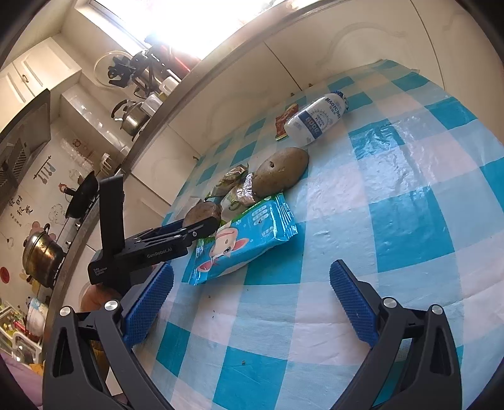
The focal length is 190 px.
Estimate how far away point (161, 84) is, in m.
0.625
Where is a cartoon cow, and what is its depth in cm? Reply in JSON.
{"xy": [226, 244], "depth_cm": 19.4}
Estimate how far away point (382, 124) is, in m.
0.168
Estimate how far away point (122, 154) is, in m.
1.014
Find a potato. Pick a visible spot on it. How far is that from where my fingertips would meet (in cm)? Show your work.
Where the fingertips would meet: at (254, 262), depth: about 12.9 cm
Potato: at (282, 170), depth: about 20.4 cm
Forward = object depth - fingertip depth = 20.4 - 12.9 = 7.5 cm
Right of the fingertips: about 3.0 cm
Down from the fingertips: about -7.8 cm
Total distance = sqrt(forward^2 + right^2 + down^2) = sqrt(7.5^2 + 3.0^2 + (-7.8)^2) = 11.2 cm
